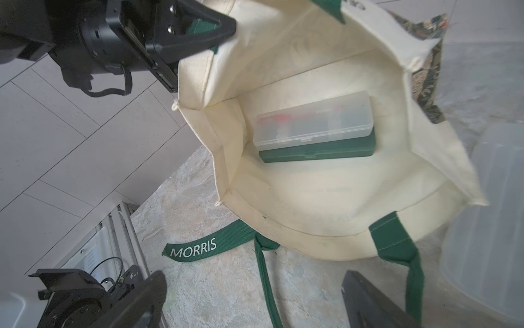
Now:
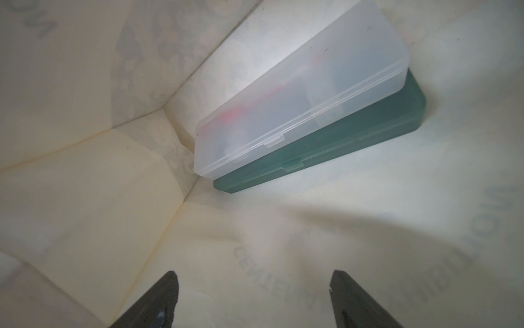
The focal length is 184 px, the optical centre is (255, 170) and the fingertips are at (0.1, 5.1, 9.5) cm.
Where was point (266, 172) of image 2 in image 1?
[293, 155]
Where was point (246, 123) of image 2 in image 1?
[292, 125]
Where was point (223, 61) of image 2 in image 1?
[285, 86]
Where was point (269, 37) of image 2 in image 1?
[316, 85]
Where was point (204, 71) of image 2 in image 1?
[272, 87]
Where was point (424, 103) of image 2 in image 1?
[375, 144]
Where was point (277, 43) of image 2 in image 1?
[318, 90]
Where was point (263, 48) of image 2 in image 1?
[311, 89]
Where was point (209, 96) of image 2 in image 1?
[269, 102]
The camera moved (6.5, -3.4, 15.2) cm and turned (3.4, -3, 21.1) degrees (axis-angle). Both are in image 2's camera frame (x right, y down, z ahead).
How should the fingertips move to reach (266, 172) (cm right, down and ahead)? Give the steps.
In image 1: (293, 155)
Lens distortion: small
With the camera's turn undone = (293, 155) rotated by (-3.4, 3, -21.1) degrees = (297, 151)
Shift in x = 297 - 266 = 31 px
Pixels from centre = 297 - 255 = 42 px
Depth = (focal length · move right - pixels from centre · move ahead) / shift = (184 · 6.5 - 42 · 15.2) / 31 = (1196 - 638.4) / 31 = 557.6 / 31 = 18.0 cm
Right of the camera = (x - centre x) · depth / focal length = (266 - 255) · 18.0 / 184 = 1.1 cm
Down from the camera = (y - centre y) · depth / focal length = (172 - 170) · 18.0 / 184 = 0.2 cm
Offset = (right, down, depth) - fingertips = (1.1, 0.2, 18.0) - (0.1, 5.1, 9.5) = (1.0, -4.9, 8.5) cm
Would closing now pinch that exact spot? no
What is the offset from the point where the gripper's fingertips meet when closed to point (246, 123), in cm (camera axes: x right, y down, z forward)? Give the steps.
In image 1: (292, 125)
Lens distortion: small
With the camera's turn undone = (292, 125) rotated by (-3.4, 3, -21.1) degrees = (285, 124)
Shift in x = 285 - 246 = 39 px
Pixels from centre = 285 - 255 = 30 px
Depth = (focal length · move right - pixels from centre · move ahead) / shift = (184 · 6.5 - 30 · 15.2) / 39 = (1196 - 456) / 39 = 740 / 39 = 19.0 cm
Right of the camera ≈ -0.9 cm
Down from the camera ≈ -4.6 cm
Offset = (right, down, depth) - fingertips = (-0.9, -4.6, 19.0) - (0.1, 5.1, 9.5) = (-1.0, -9.7, 9.5) cm
Would closing now pinch that exact spot? no
